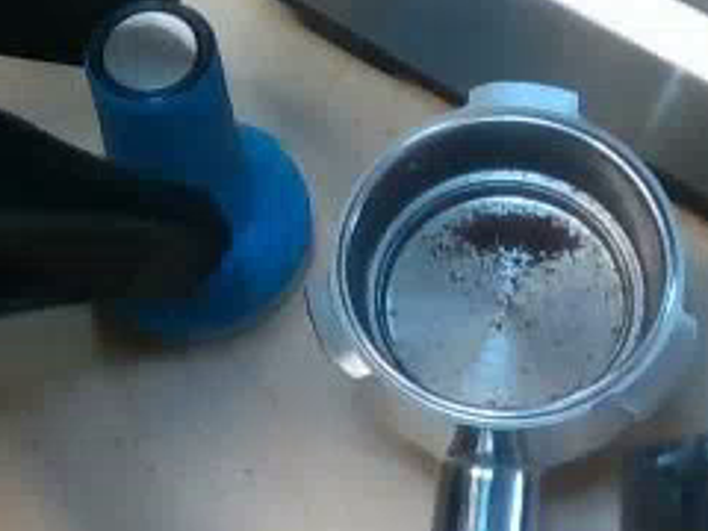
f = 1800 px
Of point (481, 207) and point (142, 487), point (481, 207) is higher.
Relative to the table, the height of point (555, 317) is 1.8 inches.
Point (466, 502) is 1.5 inches above the table.
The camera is 13.2 inches above the table.
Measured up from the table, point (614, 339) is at 2.0 inches.
